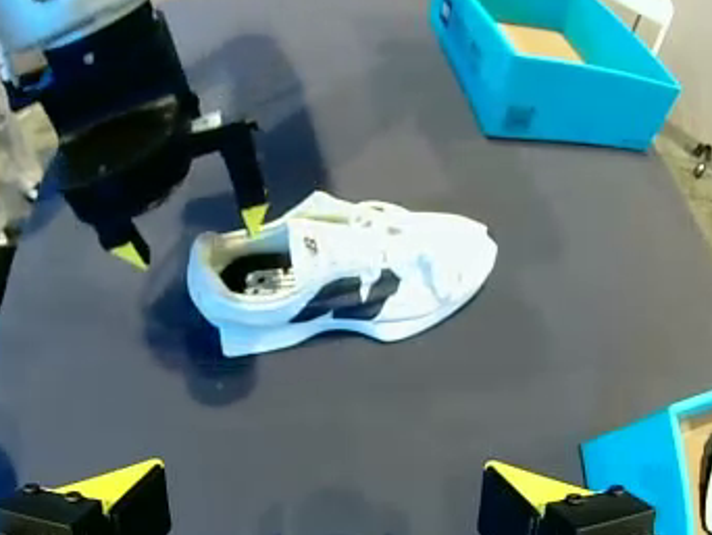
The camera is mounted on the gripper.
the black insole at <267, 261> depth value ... 16 inches.
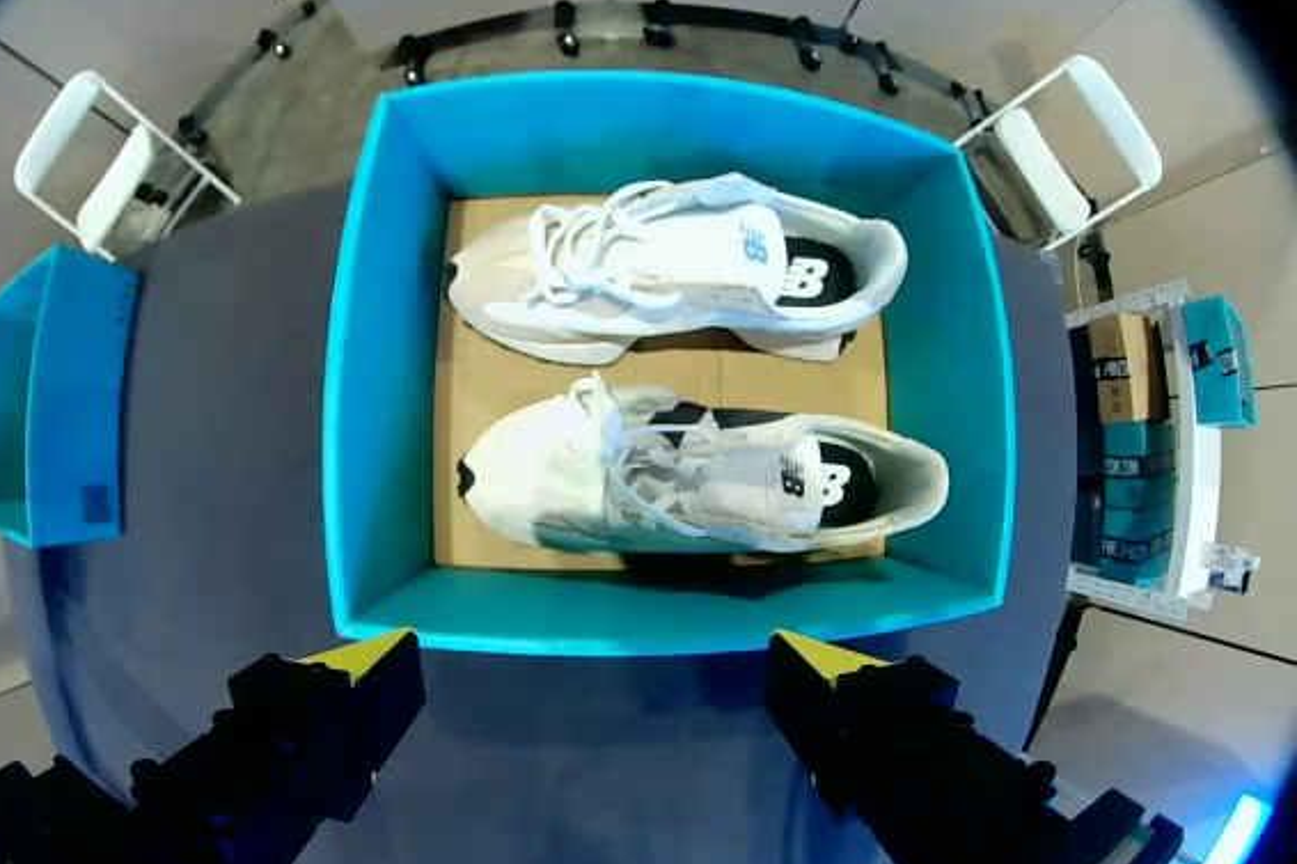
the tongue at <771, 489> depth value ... 9 inches.
